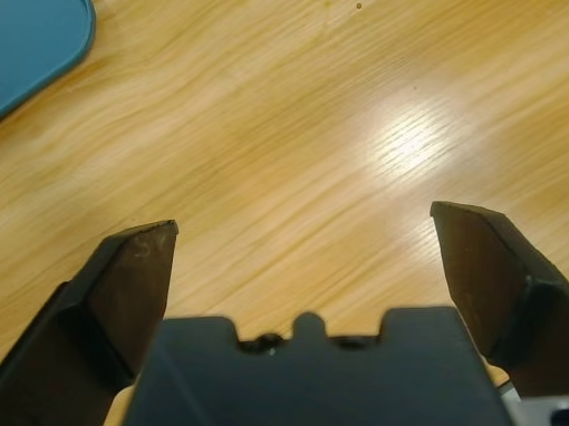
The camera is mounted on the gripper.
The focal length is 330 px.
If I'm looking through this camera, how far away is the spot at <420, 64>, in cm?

24.7

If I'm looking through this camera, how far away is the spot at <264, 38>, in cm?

24.3

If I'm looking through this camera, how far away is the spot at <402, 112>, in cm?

25.0

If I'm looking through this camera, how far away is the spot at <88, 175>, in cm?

24.8

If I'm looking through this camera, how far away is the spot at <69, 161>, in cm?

24.7

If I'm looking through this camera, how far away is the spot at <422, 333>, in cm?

5.0

